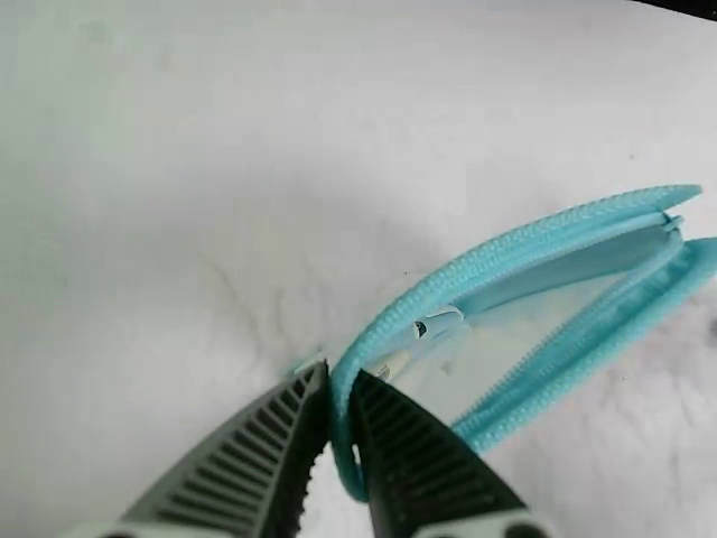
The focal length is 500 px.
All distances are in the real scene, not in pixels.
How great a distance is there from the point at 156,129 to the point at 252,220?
0.301ft

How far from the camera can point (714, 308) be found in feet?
1.045

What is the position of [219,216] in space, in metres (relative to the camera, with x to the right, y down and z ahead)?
(-0.089, -0.036, 0.326)

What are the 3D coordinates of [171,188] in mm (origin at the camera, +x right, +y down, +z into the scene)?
(-121, -54, 330)

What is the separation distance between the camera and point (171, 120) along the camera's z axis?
34.0 cm

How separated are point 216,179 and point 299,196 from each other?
2.18 inches

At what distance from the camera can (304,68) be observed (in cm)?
35.0

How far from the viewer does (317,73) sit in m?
0.349

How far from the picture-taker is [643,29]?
0.361 meters

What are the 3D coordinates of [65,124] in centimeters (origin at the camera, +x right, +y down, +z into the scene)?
(-19.5, -9.8, 33.8)

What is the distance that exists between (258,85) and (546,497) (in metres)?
0.316

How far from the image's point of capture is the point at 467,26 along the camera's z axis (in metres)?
0.359

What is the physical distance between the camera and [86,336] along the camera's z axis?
1.012ft

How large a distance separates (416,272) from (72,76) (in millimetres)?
269

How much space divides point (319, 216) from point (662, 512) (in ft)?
0.882

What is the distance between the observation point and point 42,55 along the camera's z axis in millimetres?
350

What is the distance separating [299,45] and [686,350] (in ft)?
1.053

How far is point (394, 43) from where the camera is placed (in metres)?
0.355
